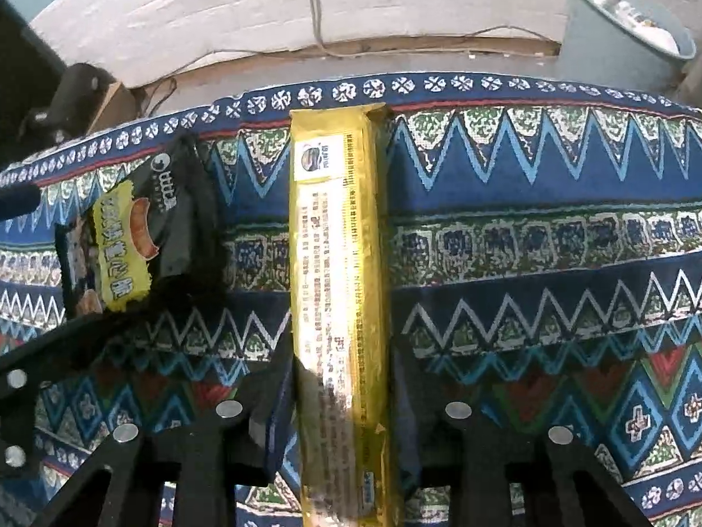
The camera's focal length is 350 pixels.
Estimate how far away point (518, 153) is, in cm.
13.0
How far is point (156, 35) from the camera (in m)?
0.600
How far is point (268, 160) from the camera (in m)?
0.153
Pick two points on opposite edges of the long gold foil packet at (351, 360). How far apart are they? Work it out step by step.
True span ≈ 2.6 cm
Edge pixels: (300, 363), (387, 359)
Span in pixels = √((387 − 300)² + (363 − 359)²) = 87 px
